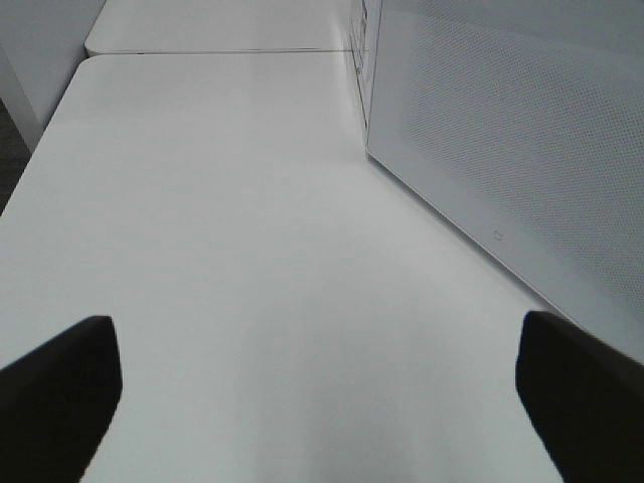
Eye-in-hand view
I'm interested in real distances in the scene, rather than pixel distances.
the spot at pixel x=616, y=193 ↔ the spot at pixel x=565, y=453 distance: 9.9 inches
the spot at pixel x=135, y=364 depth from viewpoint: 14.6 inches
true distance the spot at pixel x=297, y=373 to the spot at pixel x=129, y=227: 8.5 inches
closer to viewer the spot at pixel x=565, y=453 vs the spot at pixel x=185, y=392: the spot at pixel x=565, y=453
